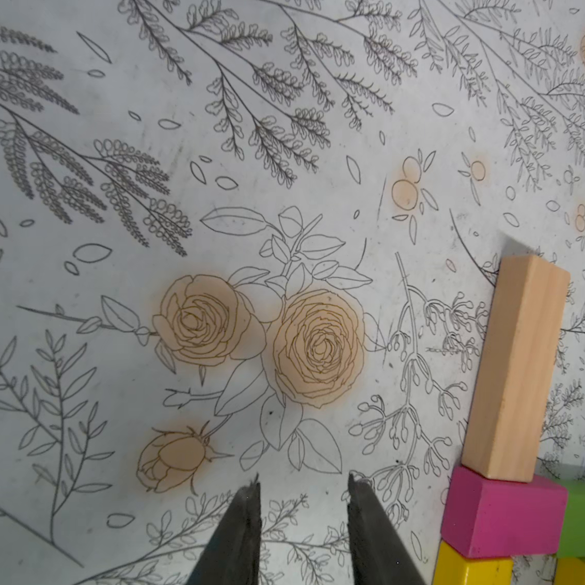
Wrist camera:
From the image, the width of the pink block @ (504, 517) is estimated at 2.9 centimetres.
